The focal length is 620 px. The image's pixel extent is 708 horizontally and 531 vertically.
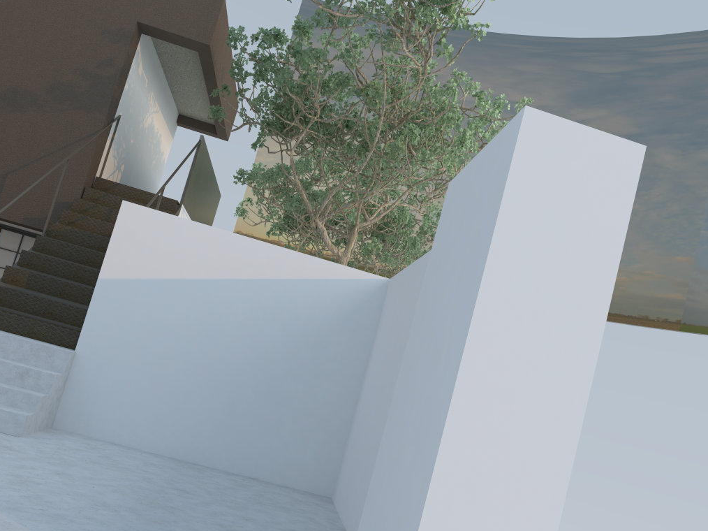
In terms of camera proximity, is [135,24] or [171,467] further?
[135,24]

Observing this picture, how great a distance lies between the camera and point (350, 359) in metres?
6.08

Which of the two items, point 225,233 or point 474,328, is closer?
point 474,328

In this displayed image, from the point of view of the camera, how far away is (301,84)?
841 centimetres

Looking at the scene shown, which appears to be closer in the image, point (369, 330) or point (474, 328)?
point (474, 328)

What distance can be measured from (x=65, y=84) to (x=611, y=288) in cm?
802

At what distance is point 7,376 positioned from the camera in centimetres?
530

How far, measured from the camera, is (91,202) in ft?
25.8

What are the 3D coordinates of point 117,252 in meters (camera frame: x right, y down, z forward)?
(-2.27, -0.12, 5.94)

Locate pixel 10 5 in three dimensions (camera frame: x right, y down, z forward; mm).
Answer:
(-4453, -3346, 8343)

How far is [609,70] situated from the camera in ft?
64.5

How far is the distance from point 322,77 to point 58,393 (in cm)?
473

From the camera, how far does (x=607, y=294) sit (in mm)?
2231

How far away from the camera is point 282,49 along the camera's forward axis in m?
8.58

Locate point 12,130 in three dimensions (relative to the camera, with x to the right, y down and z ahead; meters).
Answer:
(-4.37, -1.72, 8.09)

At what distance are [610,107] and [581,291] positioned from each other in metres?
19.1

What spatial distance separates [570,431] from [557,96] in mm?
19726

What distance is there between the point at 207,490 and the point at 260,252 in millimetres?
2357

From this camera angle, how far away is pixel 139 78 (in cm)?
922

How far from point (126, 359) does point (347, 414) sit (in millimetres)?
2189

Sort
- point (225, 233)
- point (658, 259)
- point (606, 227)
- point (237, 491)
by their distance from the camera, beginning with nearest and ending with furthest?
1. point (606, 227)
2. point (237, 491)
3. point (225, 233)
4. point (658, 259)

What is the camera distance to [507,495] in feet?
6.79

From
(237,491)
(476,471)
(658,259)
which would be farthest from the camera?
(658,259)
